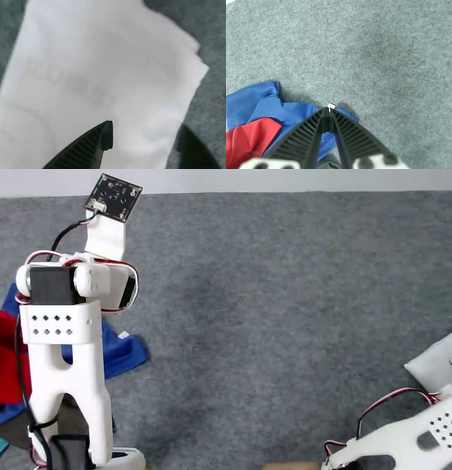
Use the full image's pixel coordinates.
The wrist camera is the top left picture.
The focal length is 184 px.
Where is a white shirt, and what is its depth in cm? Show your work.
Location: (93, 68)
Endpoints: (6, 67), (181, 124)
Size in pixels = sqrt((181 - 6)**2 + (124 - 67)**2) = 184 px
Physical size ~ 16.0 cm
Distance = focal length * physical size / size in pixels = 184 * 16.0 / 184 = 16.0 cm
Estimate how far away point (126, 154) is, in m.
0.173
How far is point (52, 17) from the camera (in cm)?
14.8
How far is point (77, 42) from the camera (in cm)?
15.4
